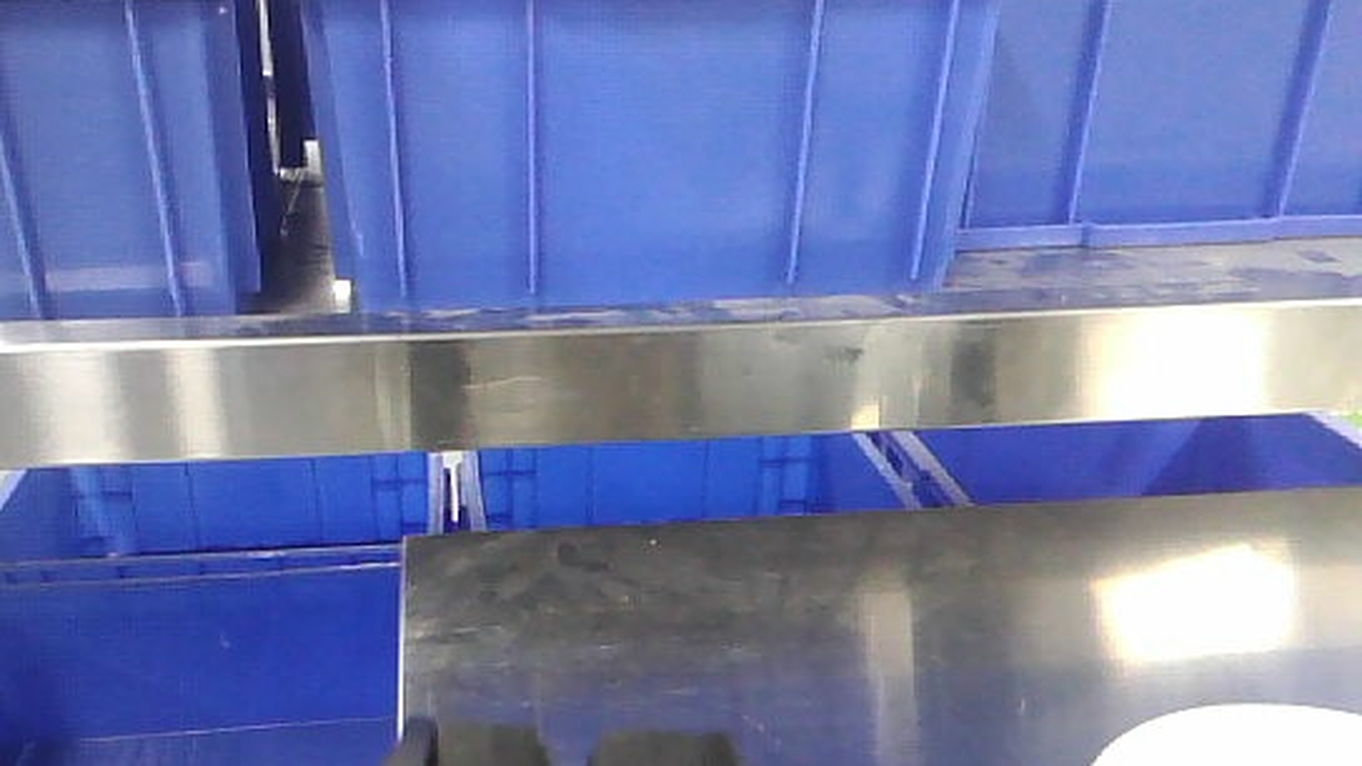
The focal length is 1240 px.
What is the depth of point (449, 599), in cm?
56.4
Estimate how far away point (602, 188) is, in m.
0.611
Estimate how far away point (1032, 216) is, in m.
0.740
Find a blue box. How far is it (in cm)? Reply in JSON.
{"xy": [557, 151], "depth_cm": 60.1}
